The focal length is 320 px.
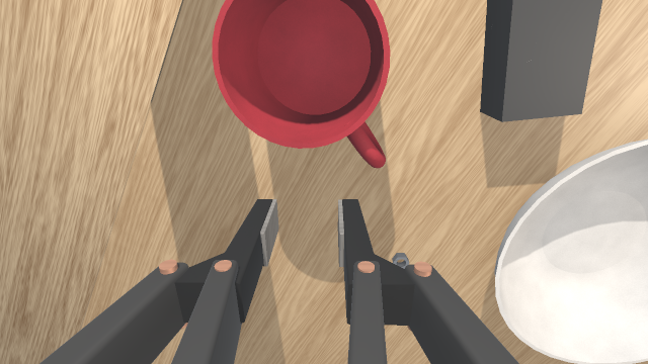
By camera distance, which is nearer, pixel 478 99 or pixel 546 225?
pixel 478 99

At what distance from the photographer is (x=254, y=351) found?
35.4cm

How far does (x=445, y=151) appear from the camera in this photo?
0.256 metres

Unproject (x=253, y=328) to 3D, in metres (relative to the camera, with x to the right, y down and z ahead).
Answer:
(-0.074, 0.154, 0.340)

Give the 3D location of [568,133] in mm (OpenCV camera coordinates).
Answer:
(186, -37, 245)

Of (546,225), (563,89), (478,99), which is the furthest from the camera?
(546,225)

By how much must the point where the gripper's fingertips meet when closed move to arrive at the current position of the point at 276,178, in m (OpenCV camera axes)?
(-0.033, -0.017, 0.138)

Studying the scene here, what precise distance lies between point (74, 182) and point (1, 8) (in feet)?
1.557

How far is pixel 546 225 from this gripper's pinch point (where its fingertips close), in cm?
23.8

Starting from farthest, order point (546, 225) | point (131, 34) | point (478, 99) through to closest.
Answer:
point (131, 34), point (546, 225), point (478, 99)

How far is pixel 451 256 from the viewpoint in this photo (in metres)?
0.293

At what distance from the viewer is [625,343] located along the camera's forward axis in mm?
273

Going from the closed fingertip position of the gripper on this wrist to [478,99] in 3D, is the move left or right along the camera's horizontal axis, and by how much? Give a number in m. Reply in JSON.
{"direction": "right", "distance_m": 0.121}

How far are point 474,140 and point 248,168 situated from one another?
0.183 metres

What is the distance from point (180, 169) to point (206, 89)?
7.4cm

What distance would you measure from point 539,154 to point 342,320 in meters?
0.235

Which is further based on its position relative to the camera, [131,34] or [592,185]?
[131,34]

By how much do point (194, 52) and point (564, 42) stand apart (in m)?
0.242

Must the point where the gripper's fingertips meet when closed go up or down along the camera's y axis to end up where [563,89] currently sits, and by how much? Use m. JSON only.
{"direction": "up", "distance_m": 0.071}

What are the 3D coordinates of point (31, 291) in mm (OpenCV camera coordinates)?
(-1065, 399, 1172)

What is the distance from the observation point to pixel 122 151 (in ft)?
3.084

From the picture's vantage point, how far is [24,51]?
846 mm

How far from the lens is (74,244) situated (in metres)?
1.081

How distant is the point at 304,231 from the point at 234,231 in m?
0.063

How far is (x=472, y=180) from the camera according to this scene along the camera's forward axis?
0.866ft

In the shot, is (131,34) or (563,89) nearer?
(563,89)

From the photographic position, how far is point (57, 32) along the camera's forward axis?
0.824 meters
